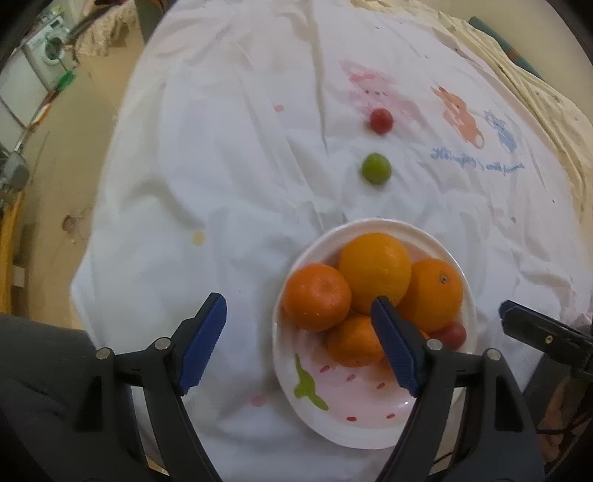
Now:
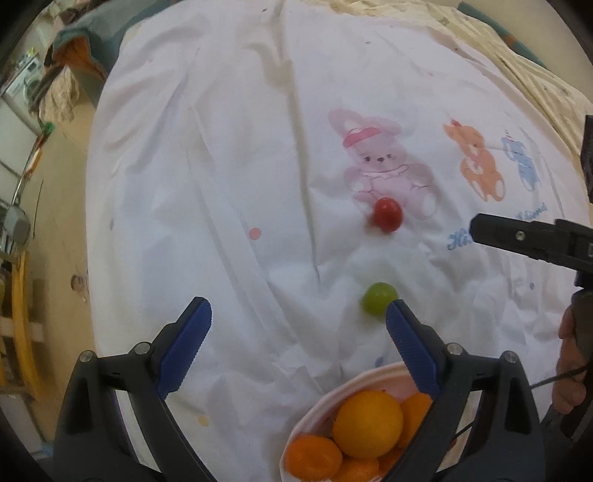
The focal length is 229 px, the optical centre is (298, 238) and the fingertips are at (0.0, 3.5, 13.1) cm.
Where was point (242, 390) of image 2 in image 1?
[246, 216]
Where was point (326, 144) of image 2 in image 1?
[337, 75]
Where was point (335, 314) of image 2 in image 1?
[339, 171]
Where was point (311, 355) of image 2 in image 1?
[317, 194]
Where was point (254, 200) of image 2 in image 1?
[281, 91]
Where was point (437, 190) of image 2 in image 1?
[422, 120]
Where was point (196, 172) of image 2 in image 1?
[238, 71]
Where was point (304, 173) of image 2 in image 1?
[320, 83]
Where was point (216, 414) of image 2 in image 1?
[214, 235]
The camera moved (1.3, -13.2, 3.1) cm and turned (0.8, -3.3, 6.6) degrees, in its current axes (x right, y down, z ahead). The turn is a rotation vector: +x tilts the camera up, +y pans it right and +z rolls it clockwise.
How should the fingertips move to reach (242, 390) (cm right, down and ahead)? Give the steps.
In image 1: (246, 216)
Lens distortion: too large to triangulate
Depth by eye ~ 14.9 cm
Right of the camera ~ -4.5 cm
Down from the camera ~ 12.1 cm
Offset = (right, down, depth) - fingertips = (-4.5, 12.1, 14.9) - (0.0, 3.5, 13.1) = (-4.5, 8.6, 1.8) cm
Between the fingers? no
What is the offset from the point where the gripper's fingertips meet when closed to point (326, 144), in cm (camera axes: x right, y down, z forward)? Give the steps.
In image 1: (337, 75)
Lens distortion: too large to triangulate
Depth by eye ~ 23.3 cm
Right of the camera ~ 3.1 cm
Down from the camera ~ -10.2 cm
Offset = (right, down, depth) - fingertips = (3.1, -10.2, 23.3) - (0.0, 3.5, 13.1) = (3.1, -13.7, 10.2) cm
Between the fingers? no
